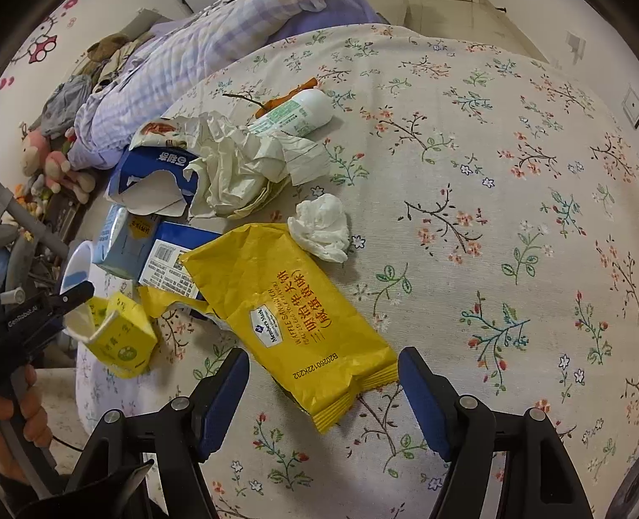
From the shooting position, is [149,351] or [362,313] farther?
[149,351]

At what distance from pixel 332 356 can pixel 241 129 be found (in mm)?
143

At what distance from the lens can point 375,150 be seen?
17.7 centimetres

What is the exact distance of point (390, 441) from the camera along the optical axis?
10.8cm

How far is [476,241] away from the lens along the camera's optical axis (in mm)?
134

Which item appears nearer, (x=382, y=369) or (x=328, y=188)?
(x=382, y=369)

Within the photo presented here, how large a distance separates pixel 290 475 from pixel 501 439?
4.68 inches

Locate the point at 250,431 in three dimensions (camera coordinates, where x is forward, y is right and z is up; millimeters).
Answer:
(128, -43, -104)

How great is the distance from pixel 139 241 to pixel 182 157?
86mm

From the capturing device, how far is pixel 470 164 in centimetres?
15.2

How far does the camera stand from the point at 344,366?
0.115 m

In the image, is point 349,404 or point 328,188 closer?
point 349,404

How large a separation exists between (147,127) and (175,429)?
25.3 cm

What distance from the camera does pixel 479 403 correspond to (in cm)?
6.4

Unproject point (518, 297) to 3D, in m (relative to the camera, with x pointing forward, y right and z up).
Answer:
(0.115, 0.114, -0.019)

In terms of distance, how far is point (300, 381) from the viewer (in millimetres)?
114

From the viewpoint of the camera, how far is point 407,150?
171mm

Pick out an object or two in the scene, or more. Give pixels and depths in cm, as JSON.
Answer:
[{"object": "yellow snack wrapper", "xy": [293, 313], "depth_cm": 12.7}]
